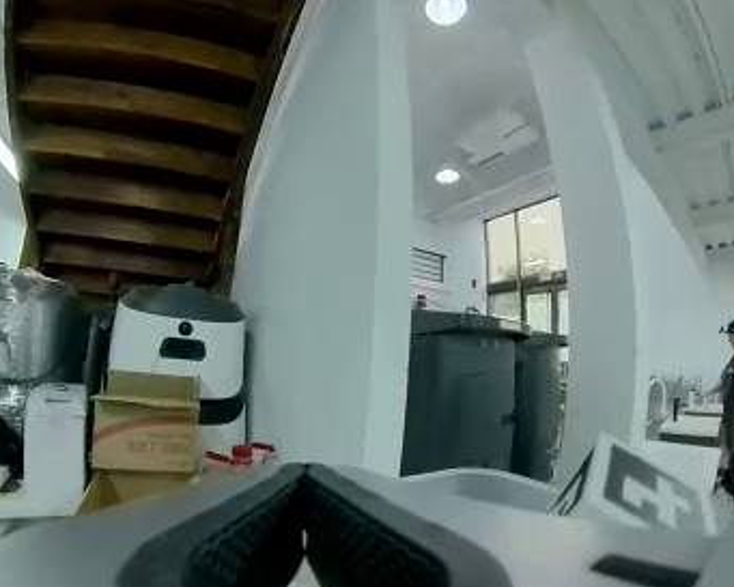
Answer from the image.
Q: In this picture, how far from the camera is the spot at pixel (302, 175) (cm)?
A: 115.9 cm
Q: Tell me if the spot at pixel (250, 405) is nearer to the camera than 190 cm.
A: yes
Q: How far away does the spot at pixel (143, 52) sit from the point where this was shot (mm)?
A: 1021 mm
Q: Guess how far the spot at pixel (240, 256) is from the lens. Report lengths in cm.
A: 213.6 cm
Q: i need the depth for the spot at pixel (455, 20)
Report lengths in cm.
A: 358.8 cm
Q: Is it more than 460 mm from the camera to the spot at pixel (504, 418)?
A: yes
